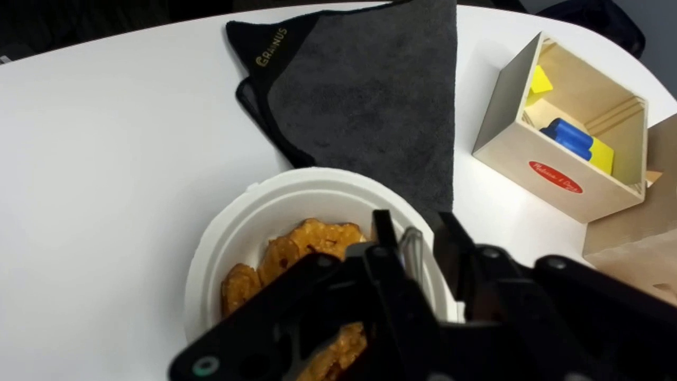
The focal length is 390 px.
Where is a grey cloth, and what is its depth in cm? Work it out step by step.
Location: (358, 99)
Opposite edges: (256, 106), (453, 111)
Size in the image = sqrt((453 - 256)^2 + (111 - 106)^2) = 197 px
Physical size ≈ 18.0 cm
Depth = focal length * physical size / size in the image = 390 * 18.0 / 197 = 35.6 cm
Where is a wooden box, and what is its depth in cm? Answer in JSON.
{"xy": [588, 99], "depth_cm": 41.0}
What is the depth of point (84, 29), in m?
1.135
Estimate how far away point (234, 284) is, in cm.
21.5
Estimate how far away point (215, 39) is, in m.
0.328
